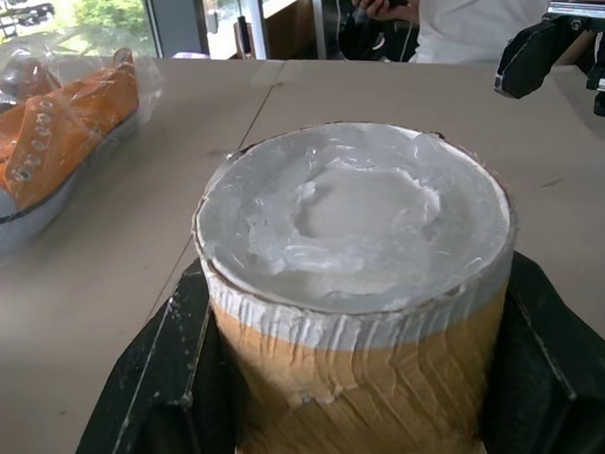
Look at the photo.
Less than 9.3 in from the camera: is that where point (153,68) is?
nope
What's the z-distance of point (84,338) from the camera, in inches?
It's about 10.8 in away.
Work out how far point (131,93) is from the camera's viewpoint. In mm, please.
The camera is 463 mm from point (131,93).
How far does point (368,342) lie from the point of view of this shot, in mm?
Looks like 56 mm.
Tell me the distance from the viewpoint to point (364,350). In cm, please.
5.7 cm.
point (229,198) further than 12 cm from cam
nope
